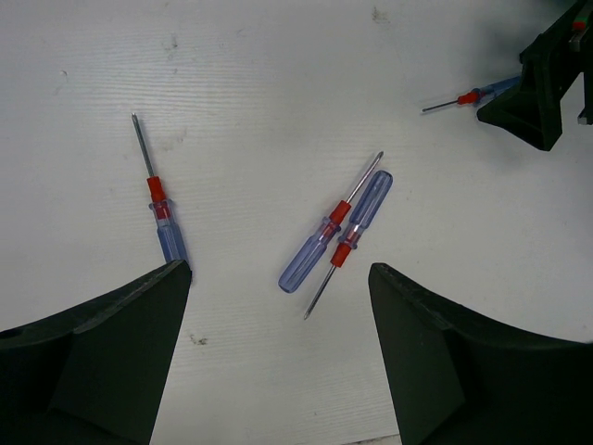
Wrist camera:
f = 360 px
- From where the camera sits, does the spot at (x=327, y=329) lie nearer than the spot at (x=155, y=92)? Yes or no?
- no
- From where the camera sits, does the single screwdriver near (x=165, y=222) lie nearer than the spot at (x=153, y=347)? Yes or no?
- no
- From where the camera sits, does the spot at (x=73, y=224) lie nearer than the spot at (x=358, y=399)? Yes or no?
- yes
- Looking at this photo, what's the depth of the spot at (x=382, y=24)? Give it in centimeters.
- 34.2 centimeters
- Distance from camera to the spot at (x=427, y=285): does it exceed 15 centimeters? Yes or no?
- yes
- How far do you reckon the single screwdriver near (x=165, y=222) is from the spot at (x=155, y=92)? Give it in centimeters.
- 11.5 centimeters
